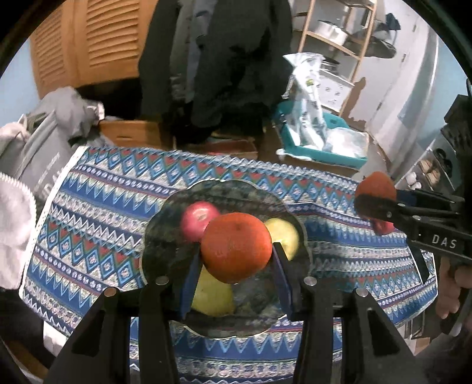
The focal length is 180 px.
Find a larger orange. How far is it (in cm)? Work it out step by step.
Location: (236, 242)
Opposite edges: (203, 261), (267, 229)
Size in the image = sqrt((267 - 203)^2 + (261 - 229)^2) = 72 px
Actual size ≈ 4.4 cm
Depth = focal length * actual size / size in the image = 180 * 4.4 / 72 = 11.0 cm
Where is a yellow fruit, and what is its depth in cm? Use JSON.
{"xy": [282, 231], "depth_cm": 23.4}
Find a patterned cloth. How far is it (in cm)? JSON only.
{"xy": [109, 192], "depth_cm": 29.4}
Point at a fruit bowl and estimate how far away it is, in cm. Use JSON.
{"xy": [168, 255], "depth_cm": 25.4}
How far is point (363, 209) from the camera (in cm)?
13.4
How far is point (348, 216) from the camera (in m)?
0.358
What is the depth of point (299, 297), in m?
0.069
